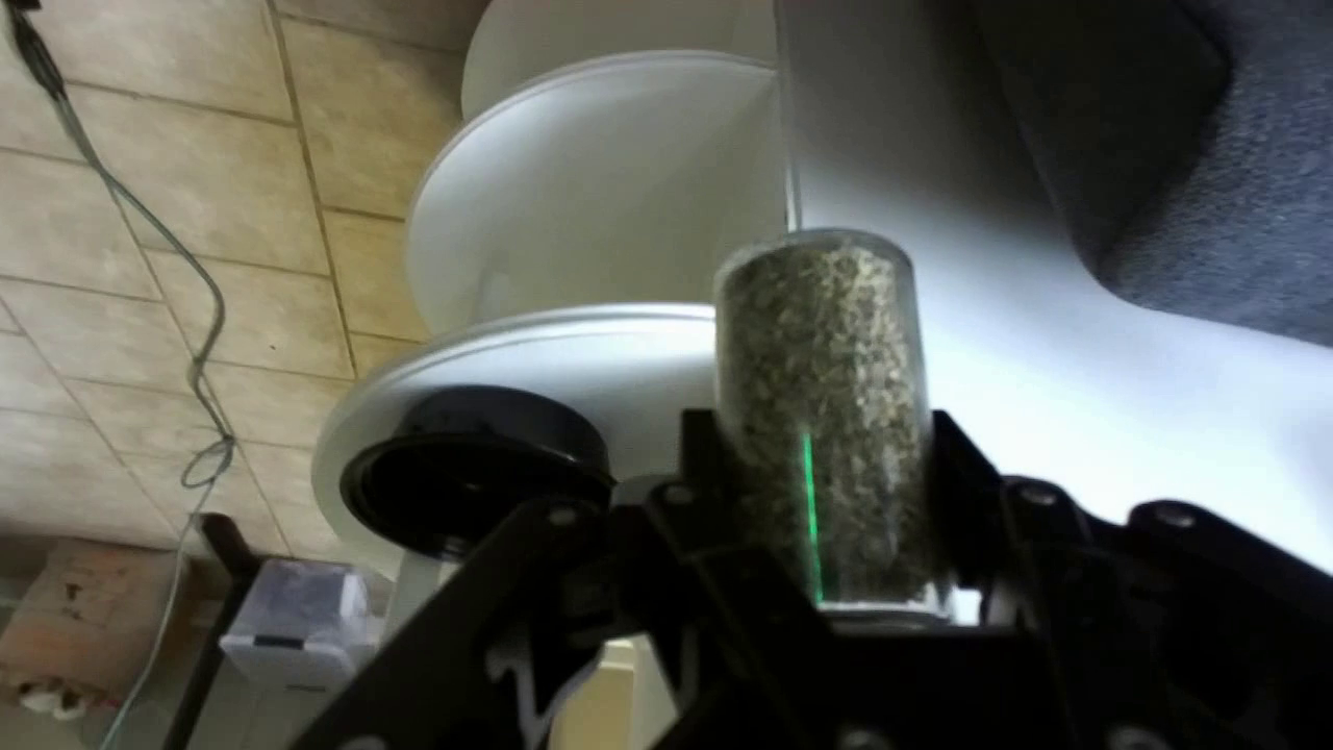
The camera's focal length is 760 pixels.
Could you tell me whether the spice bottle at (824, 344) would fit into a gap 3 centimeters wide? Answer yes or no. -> No
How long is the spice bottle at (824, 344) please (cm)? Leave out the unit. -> 7.4
